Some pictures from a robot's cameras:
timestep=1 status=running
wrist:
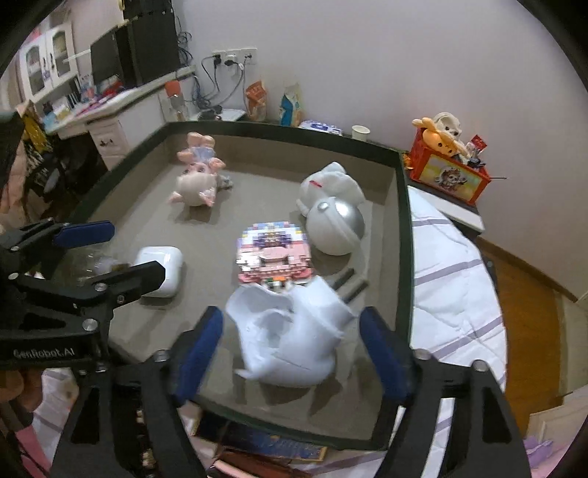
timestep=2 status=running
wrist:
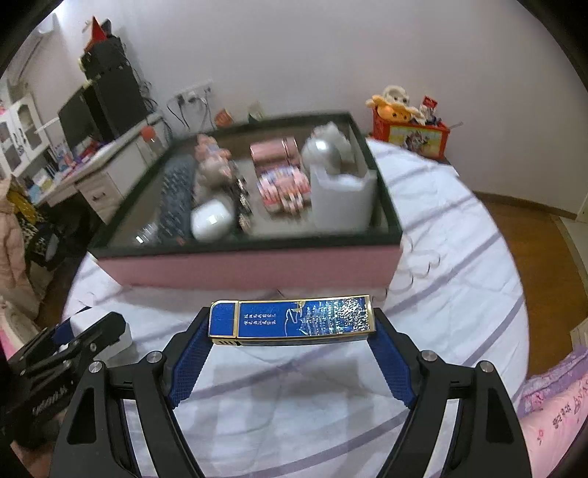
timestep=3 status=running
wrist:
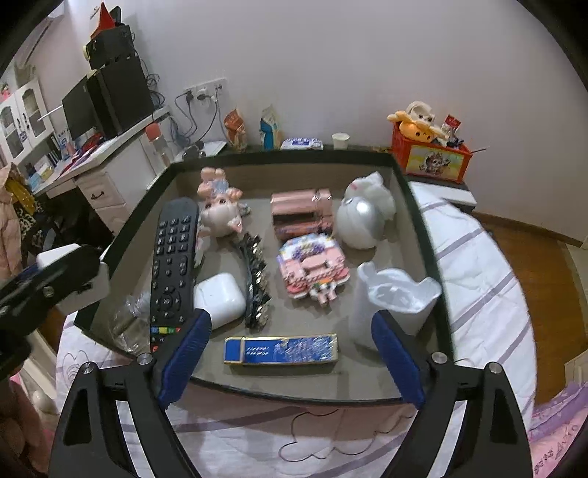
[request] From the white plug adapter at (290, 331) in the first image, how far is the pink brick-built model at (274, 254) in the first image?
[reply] 6.8 cm
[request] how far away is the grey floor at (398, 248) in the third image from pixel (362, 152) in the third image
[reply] 11.2 cm
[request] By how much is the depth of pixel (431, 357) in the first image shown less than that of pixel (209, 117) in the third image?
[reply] 89.9 cm
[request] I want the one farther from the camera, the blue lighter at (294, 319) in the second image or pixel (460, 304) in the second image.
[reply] pixel (460, 304) in the second image
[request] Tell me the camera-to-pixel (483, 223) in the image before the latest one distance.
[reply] 18.2 cm
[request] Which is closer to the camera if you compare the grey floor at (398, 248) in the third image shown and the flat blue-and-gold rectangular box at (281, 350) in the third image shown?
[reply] the flat blue-and-gold rectangular box
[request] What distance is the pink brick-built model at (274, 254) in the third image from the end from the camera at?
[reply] 15.4 cm
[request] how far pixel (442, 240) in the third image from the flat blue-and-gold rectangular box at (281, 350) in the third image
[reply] 19.6 cm
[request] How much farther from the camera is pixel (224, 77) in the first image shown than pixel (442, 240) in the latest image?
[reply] 65.0 cm
